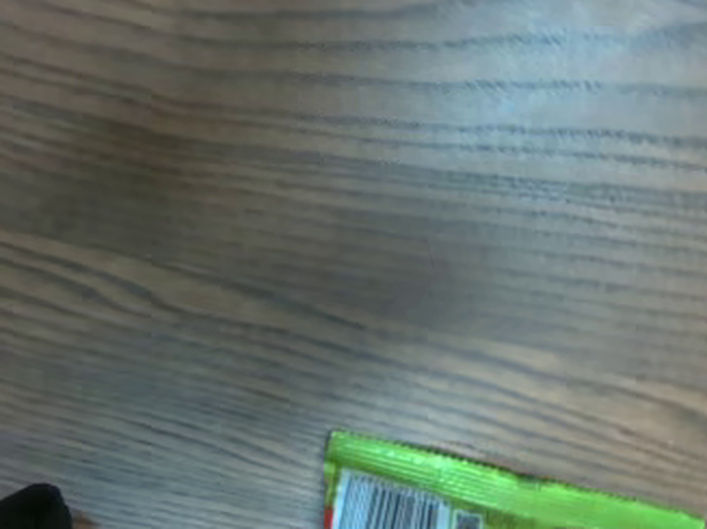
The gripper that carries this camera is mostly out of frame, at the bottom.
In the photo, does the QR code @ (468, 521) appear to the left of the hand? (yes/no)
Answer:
no
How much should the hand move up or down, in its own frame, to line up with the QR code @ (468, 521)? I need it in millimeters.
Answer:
Shift 105 mm down.
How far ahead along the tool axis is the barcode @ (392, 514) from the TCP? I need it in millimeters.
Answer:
Estimated 101 mm.
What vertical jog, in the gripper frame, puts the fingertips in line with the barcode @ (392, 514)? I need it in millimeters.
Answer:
Shift 98 mm down.
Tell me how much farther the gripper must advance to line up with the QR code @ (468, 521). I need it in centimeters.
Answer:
The QR code @ (468, 521) is 10.6 cm ahead.
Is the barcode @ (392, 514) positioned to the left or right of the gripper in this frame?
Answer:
Left, that's it.
